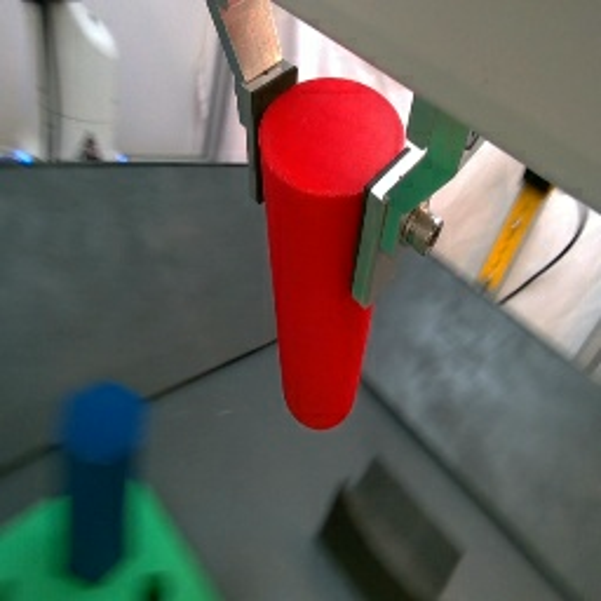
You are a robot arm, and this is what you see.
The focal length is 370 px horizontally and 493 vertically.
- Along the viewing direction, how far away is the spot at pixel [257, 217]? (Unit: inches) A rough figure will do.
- Around 22 inches
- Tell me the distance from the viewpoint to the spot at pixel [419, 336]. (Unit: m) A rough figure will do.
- Around 0.59 meters
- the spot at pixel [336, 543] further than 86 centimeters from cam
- Nope
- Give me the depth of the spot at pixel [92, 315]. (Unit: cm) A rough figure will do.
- Around 39 centimeters
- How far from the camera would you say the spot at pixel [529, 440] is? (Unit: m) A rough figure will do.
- Around 0.50 meters
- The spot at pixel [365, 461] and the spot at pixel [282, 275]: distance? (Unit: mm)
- Around 391 millimeters
